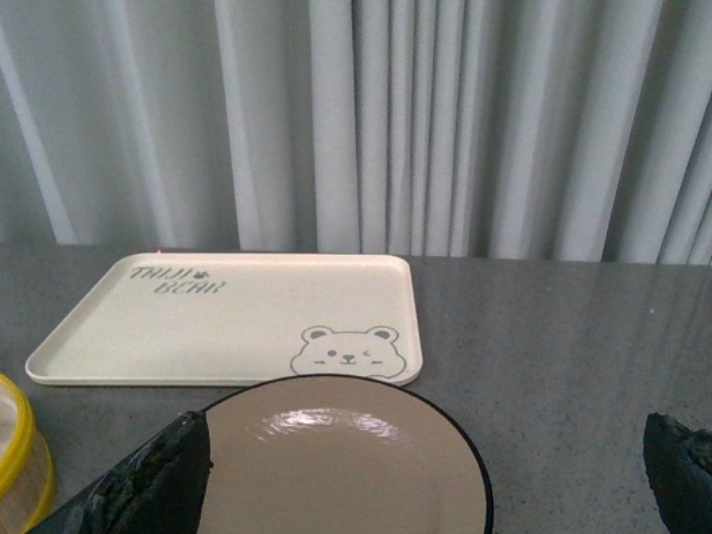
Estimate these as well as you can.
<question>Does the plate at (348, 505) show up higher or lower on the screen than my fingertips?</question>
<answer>The plate at (348, 505) is lower in the image.</answer>
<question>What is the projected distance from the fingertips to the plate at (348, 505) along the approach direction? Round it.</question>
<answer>Around 7 inches.</answer>
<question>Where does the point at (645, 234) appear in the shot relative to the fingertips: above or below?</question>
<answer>The point at (645, 234) appears above the fingertips in the shot.</answer>
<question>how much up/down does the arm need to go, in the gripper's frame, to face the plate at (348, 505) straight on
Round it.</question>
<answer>Down by 9 inches.</answer>
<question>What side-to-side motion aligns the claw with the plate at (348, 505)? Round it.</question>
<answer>Left by 1 inch.</answer>
